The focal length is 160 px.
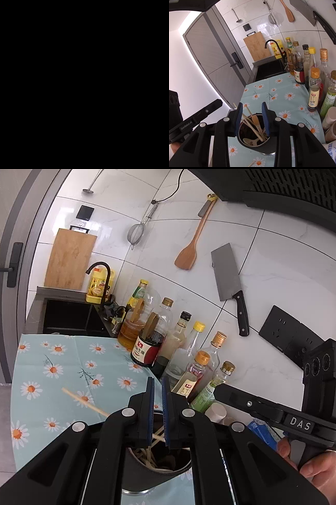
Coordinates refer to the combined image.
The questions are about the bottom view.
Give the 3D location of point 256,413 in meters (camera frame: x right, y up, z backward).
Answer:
(0.081, -0.068, -0.117)

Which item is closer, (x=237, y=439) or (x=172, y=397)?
(x=237, y=439)

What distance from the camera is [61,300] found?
767 mm

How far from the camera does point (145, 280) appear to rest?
0.683 meters

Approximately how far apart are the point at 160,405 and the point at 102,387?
177 millimetres

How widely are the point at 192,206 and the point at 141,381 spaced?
774 millimetres

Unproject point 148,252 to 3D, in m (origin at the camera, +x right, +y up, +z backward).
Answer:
(-0.098, 0.446, -0.758)

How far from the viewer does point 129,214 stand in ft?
2.547

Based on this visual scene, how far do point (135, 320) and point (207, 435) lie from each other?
0.576 meters

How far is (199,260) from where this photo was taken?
52.2 centimetres

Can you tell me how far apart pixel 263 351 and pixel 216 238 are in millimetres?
402

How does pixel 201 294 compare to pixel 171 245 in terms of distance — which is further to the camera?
pixel 171 245

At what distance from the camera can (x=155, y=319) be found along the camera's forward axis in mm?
526

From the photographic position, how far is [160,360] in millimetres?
544

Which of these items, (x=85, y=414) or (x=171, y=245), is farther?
(x=171, y=245)

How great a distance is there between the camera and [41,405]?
0.840 feet

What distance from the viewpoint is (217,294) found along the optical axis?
470 millimetres
